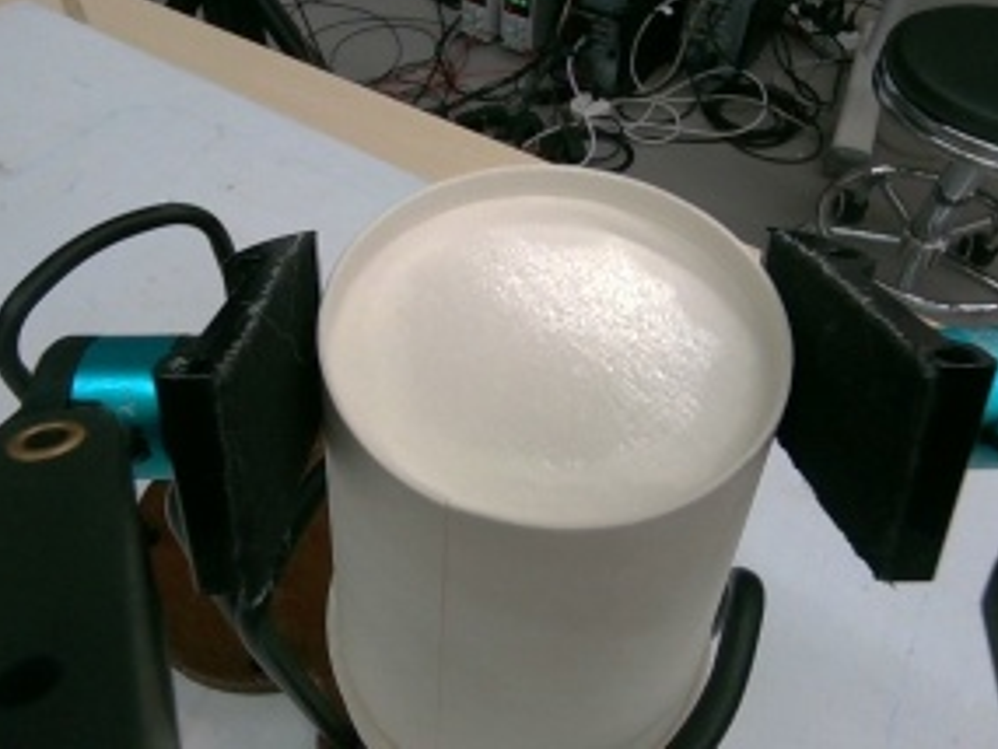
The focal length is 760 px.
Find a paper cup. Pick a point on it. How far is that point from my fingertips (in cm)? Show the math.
Where the fingertips would meet: pixel (539, 372), depth ≈ 11.2 cm
Paper cup: pixel (555, 327), depth ≈ 9.3 cm
Ahead = object depth - fingertip depth = 9.3 - 11.2 = -1.9 cm
Right of the fingertips ≈ 0.0 cm
Down from the fingertips ≈ -0.7 cm
Total distance = √(ahead² + right² + down²) = √((-1.9)² + 0.0² + (-0.7)²) = 2.0 cm
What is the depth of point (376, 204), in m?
0.41
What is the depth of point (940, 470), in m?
0.08
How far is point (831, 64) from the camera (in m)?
1.73
